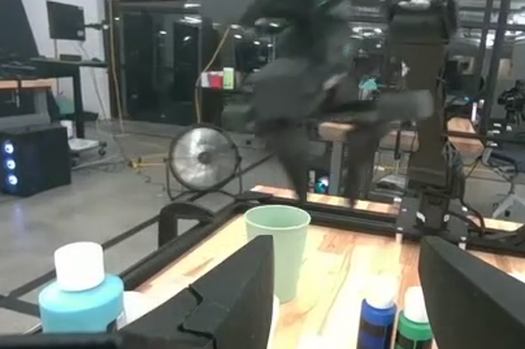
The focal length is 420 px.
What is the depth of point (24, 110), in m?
3.411
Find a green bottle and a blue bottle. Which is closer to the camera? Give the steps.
Green bottle: at (413, 337), depth ≈ 37.1 cm
Blue bottle: at (81, 300), depth ≈ 26.2 cm
Compare the depths: 26.2 < 37.1
Closer to the camera: blue bottle
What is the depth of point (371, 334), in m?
0.393
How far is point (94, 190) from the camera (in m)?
3.431
